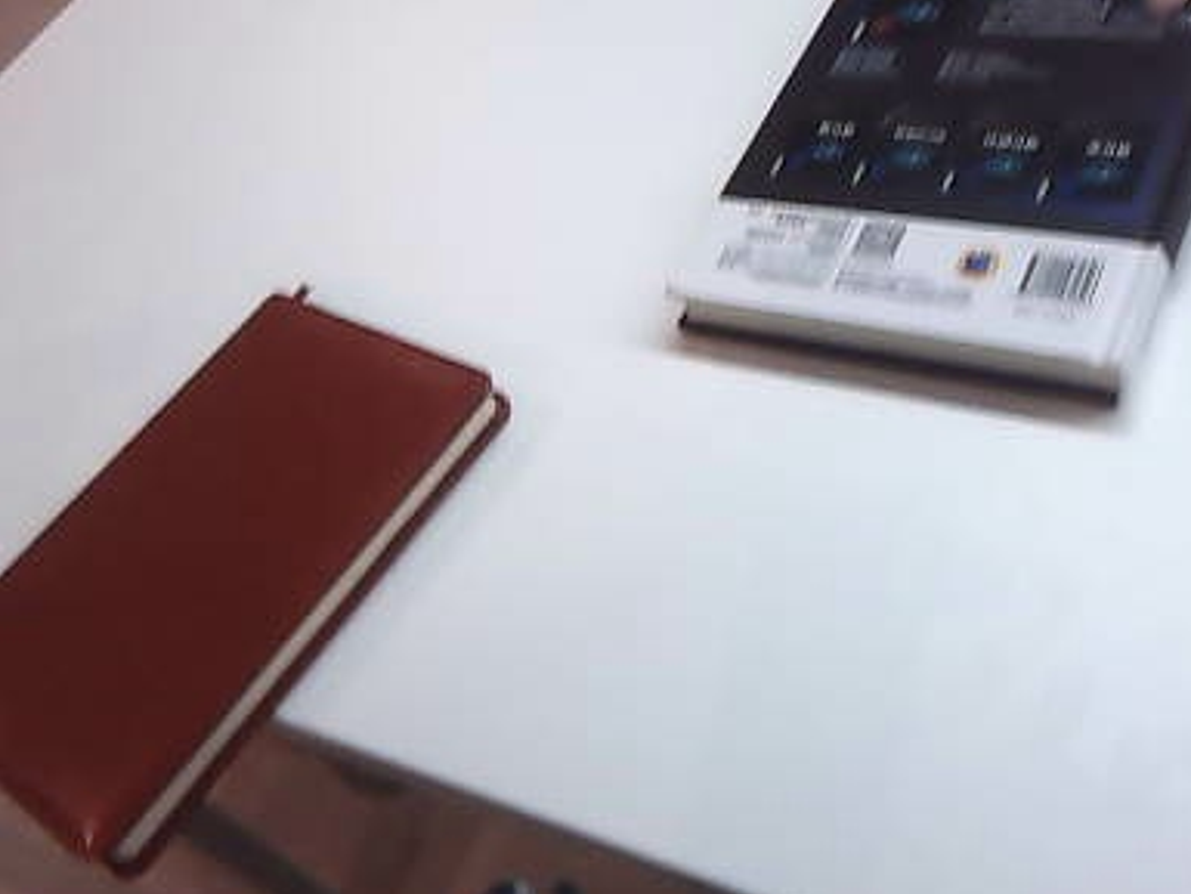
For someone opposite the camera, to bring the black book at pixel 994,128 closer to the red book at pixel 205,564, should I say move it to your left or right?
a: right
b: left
a
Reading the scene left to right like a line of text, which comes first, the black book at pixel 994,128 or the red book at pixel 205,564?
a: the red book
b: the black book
a
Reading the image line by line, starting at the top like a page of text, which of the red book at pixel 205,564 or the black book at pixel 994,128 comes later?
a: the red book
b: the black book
a
